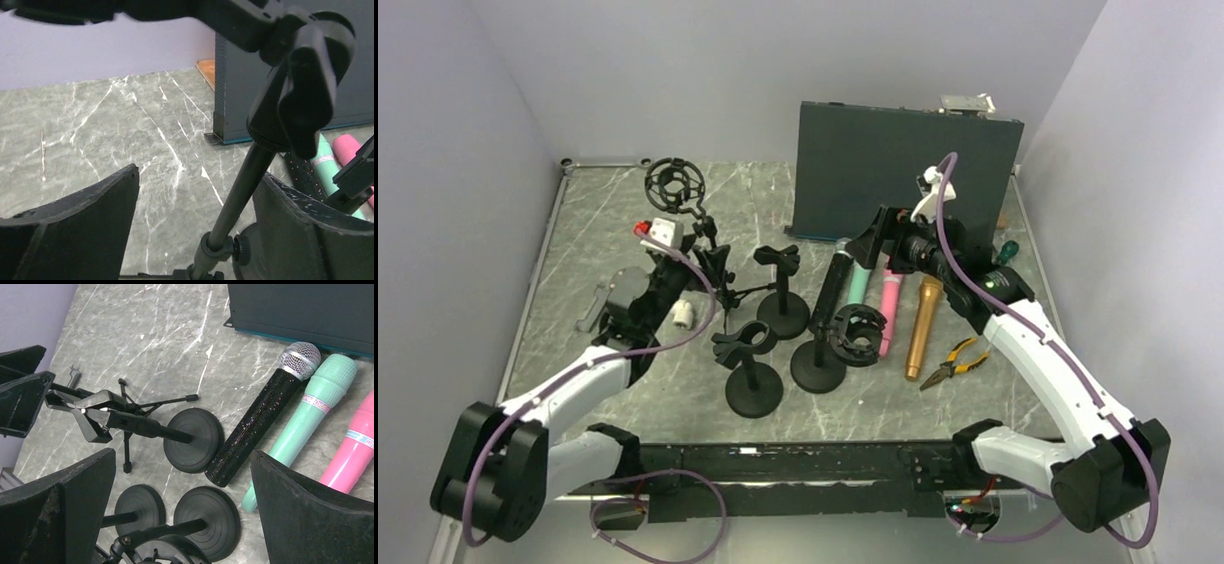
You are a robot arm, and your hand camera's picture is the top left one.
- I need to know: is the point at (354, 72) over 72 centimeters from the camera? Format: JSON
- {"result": false}
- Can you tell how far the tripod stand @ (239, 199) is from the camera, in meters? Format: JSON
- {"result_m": 0.120}
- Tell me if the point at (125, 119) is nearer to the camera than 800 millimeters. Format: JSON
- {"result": true}
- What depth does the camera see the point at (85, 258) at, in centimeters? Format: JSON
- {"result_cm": 8.7}
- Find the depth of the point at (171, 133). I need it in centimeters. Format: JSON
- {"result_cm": 45.5}
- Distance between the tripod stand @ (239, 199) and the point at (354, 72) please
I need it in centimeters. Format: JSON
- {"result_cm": 47.0}
